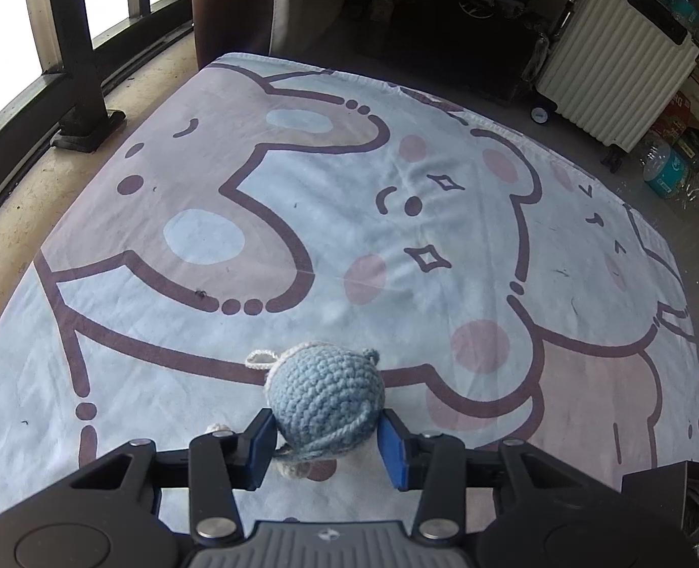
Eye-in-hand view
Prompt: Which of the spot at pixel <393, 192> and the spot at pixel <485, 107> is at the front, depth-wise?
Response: The spot at pixel <393, 192>

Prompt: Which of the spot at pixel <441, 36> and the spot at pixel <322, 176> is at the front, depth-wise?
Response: The spot at pixel <322, 176>

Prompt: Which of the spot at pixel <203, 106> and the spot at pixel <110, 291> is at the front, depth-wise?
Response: The spot at pixel <110, 291>

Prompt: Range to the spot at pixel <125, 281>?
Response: About 0.232 m

